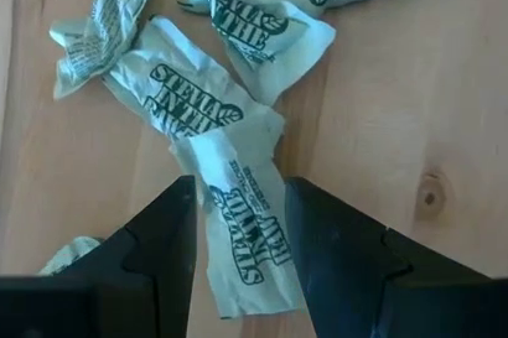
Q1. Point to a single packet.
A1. (239,212)

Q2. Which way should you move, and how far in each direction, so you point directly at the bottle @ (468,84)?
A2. Bottle not visible

